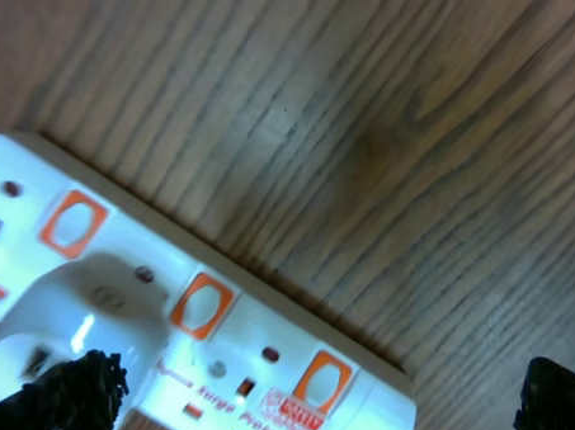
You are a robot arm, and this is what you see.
The along-axis distance from the fingertips to the strip located at (317,412) works out to 0.041 m.
Relative to where the jaws point in the wrist view, the strip located at (317,412) is 0.058 m down.
The horizontal offset in the image from the tool tip to the strip located at (317,412) is 0.003 m to the left.
